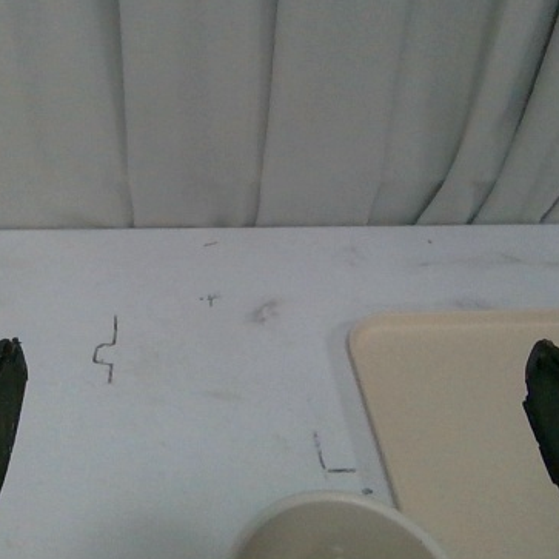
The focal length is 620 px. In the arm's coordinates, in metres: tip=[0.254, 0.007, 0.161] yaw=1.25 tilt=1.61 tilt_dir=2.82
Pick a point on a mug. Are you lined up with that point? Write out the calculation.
Mug: at (331, 538)
Going straight down, the gripper lands: below the image
Gap right in the image: about 0.051 m
Gap up in the image: about 0.092 m
Image right, in the arm's axes = (cos(yaw), sin(yaw)) = (cos(1.25), sin(1.25)) = (0.315, 0.949)
Image up, in the arm's axes = (-sin(yaw), cos(yaw)) = (-0.949, 0.315)
Move = gap right * image right + gap up * image up = 0.051 * (0.315, 0.949) + 0.092 * (-0.949, 0.315) = (-0.071, 0.077) m
Goal = tip + move = (0.254, 0.007) + (-0.071, 0.077) = (0.183, 0.084) m
Length of the move = sqrt((-0.071)^2 + 0.077^2) = 0.105 m
Lined up (within 0.02 m)? 0.105 >= 0.02, so no
